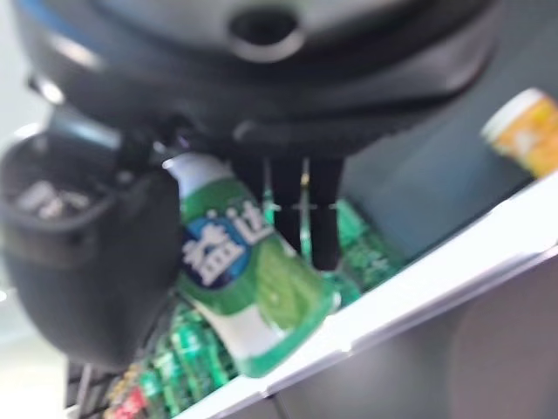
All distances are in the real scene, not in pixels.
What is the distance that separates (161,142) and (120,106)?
0.013 metres

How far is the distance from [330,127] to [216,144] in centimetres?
3.5

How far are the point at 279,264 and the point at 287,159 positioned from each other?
0.132 feet

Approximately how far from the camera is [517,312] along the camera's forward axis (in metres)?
0.157

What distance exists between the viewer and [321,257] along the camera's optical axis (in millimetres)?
116

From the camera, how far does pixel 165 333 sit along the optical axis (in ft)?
0.248

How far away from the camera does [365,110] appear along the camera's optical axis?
0.179 ft

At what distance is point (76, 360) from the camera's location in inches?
2.44

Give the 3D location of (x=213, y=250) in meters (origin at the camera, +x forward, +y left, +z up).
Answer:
(0.076, 0.019, -0.009)

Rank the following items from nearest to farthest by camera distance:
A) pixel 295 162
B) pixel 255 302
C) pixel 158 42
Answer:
1. pixel 158 42
2. pixel 255 302
3. pixel 295 162

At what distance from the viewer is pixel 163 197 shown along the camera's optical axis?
62mm

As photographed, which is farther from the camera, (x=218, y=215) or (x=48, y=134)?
(x=218, y=215)

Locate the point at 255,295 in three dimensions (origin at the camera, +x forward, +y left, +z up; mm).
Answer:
(76, 6, -22)

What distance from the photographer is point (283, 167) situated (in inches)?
4.01

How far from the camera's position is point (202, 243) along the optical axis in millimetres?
76

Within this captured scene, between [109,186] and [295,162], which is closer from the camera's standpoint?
[109,186]

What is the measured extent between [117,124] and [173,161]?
0.090 ft

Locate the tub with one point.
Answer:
(254, 278)
